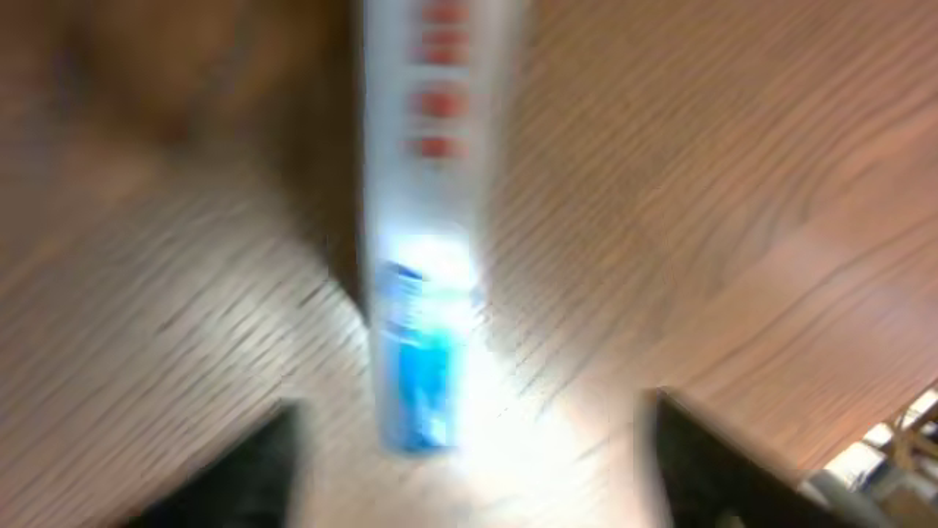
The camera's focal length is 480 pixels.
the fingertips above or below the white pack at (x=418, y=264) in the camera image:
below
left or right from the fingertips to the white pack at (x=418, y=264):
left
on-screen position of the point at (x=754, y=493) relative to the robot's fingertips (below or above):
below
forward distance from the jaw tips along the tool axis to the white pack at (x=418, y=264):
4 cm
